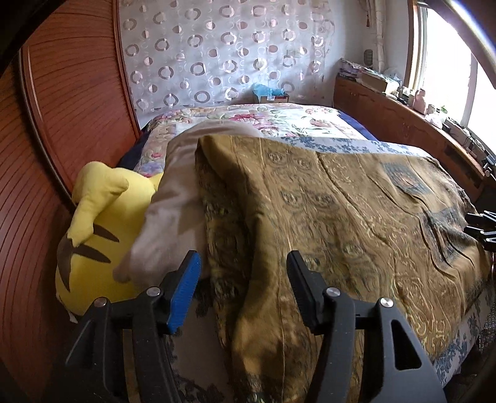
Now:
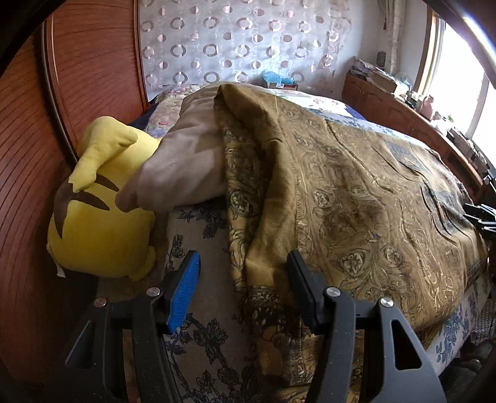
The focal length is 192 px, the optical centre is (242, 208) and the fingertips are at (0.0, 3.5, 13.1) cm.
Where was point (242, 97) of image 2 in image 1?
[222, 154]
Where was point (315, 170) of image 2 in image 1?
[304, 232]
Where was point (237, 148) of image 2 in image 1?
[218, 228]
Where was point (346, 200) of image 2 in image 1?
[338, 262]
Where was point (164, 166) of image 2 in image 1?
[150, 252]
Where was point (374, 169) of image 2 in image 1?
[370, 209]
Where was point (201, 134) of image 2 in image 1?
[183, 205]
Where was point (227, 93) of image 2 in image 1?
[207, 148]
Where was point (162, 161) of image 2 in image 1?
[148, 245]
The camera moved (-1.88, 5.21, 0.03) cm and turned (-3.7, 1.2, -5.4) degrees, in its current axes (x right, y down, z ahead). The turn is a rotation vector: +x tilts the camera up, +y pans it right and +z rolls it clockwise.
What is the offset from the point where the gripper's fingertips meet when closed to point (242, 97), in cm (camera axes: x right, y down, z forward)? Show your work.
Same point in image 1: (222, 154)
Lens distortion: too large to triangulate
Estimated depth ≈ 18.2 cm
Right of the camera ≈ 0.0 cm
Down from the camera ≈ -12.0 cm
From the fingertips = (right, down, depth) - fingertips = (0.0, -12.0, 18.2) - (0.0, 3.5, 13.1) = (0.0, -15.5, 5.1) cm
Between the fingers? no
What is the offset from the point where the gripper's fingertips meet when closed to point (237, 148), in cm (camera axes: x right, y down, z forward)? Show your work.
Same point in image 1: (218, 228)
Lens distortion: small
With the camera's turn undone = (218, 228) rotated by (3.7, -1.2, 5.4) degrees = (213, 213)
Disparity in y = 213 - 148 = 65 px
Pixels from centre = 213 - 208 = 5 px
Depth = (focal length * move down - pixels from centre * move ahead) / disparity = (192 * 5.21 - 5 * 0.03) / 65 = (1000.32 - 0.15) / 65 = 1000.17 / 65 = 15.4 cm
Right of the camera ≈ -0.5 cm
Down from the camera ≈ -5.0 cm
From the fingertips = (right, down, depth) - fingertips = (-0.5, -5.0, 15.4) - (0.0, 3.5, 13.1) = (-0.5, -8.5, 2.3) cm
Between the fingers? no
